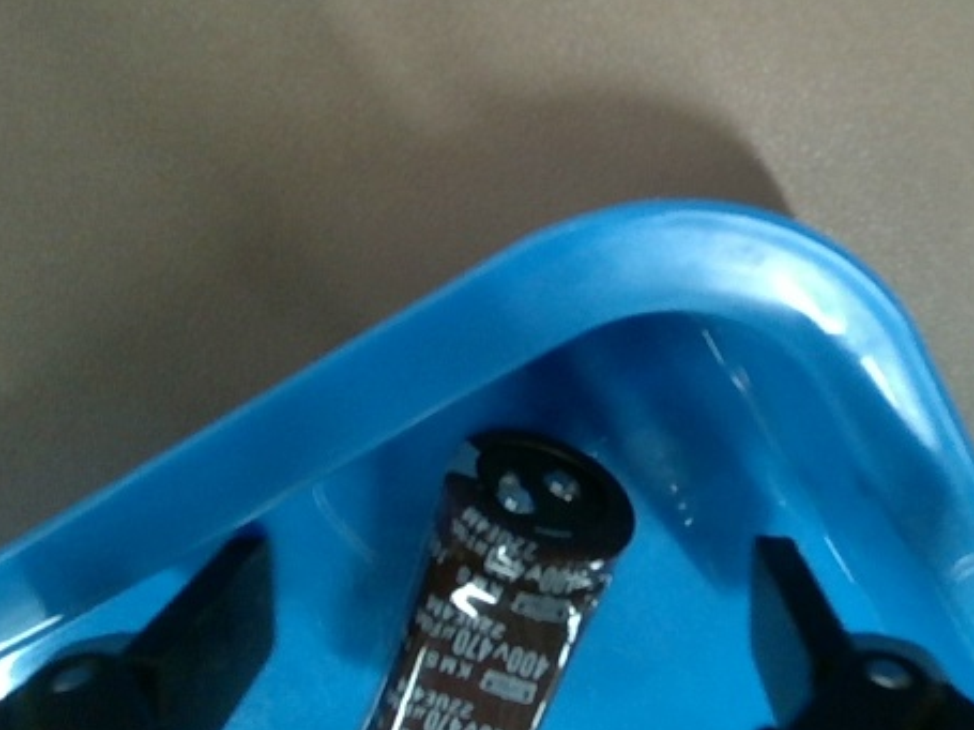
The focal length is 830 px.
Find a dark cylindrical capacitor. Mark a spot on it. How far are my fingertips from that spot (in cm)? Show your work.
Where the fingertips would meet: pixel (513, 583), depth ≈ 16.4 cm
Dark cylindrical capacitor: pixel (531, 519), depth ≈ 12.0 cm
Forward = object depth - fingertip depth = 12.0 - 16.4 = -4.4 cm
Right of the fingertips ≈ 0.5 cm
Down from the fingertips ≈ -2.6 cm
Total distance = √(forward² + right² + down²) = √((-4.4)² + 0.5² + (-2.6)²) = 5.1 cm
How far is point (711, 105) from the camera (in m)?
0.122
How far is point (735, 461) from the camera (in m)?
0.143
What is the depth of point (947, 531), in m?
0.110
